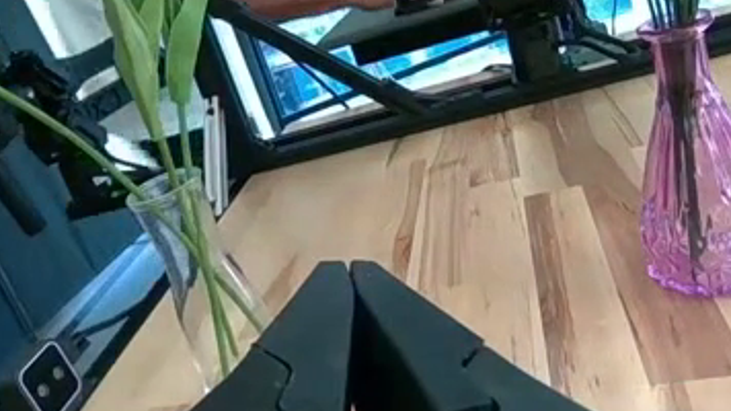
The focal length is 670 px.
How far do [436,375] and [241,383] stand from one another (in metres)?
0.020

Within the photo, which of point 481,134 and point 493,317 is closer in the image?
point 493,317

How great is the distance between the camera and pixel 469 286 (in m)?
0.456

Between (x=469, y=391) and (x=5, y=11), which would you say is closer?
(x=469, y=391)

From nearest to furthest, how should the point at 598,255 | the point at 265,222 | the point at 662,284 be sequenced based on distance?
the point at 662,284 < the point at 598,255 < the point at 265,222

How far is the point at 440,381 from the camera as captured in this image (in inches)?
2.71

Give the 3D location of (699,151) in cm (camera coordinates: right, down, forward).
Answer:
(16.7, -2.8, 35.7)

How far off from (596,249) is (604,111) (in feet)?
0.815

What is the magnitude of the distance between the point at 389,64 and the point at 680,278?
2.806 feet

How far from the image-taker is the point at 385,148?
29.88 inches

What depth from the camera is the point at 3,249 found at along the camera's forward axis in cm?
232.4

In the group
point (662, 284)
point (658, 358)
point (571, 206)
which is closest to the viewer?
point (658, 358)

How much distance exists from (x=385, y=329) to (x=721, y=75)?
2.189 ft

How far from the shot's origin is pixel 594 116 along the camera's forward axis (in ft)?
2.158

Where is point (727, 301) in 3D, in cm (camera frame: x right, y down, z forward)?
(18.7, 4.9, 37.2)

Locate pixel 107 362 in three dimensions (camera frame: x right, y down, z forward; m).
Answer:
(-0.201, 0.123, 0.506)

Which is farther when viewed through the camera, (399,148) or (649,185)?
(399,148)

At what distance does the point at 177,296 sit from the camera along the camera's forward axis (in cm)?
40.7

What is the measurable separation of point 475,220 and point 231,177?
375 mm

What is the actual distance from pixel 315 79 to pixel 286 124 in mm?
80

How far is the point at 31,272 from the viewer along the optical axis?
245.8 cm

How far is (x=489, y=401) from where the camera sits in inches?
2.56

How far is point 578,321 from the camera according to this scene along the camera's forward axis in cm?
39.2
